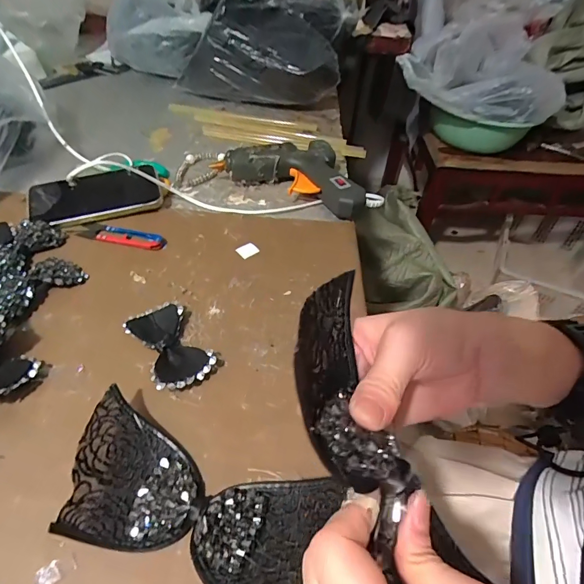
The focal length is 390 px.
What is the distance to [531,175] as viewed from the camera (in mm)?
1117

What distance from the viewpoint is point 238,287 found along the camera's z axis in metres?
0.433

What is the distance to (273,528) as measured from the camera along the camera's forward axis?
266 mm

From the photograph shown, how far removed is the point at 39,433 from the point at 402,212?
3.670 feet

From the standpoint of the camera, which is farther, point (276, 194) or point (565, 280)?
point (565, 280)

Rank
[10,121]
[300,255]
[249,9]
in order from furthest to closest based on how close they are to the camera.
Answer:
[249,9]
[10,121]
[300,255]

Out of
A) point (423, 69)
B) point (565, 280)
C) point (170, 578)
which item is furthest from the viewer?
point (565, 280)

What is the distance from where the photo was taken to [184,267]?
45.0 cm

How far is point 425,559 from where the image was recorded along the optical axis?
17.1 centimetres

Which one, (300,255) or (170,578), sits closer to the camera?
(170,578)

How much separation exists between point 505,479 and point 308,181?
0.408 metres

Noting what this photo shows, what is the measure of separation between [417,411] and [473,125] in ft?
3.157

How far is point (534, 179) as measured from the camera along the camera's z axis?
1127mm

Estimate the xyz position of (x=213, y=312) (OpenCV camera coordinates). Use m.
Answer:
(-0.080, 0.021, 0.403)

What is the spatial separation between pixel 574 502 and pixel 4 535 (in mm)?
430

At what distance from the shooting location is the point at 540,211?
1296 millimetres

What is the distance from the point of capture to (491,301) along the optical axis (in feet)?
3.717

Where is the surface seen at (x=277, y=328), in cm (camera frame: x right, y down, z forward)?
(-1.5, 3.6, 39.8)

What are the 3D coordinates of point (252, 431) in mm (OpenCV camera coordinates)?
(-32, 115, 325)

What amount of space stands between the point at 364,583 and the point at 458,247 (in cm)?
158.3

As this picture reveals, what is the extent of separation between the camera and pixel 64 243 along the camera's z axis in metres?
0.460

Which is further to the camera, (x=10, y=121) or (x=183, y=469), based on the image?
(x=10, y=121)

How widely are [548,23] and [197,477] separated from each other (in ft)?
4.774
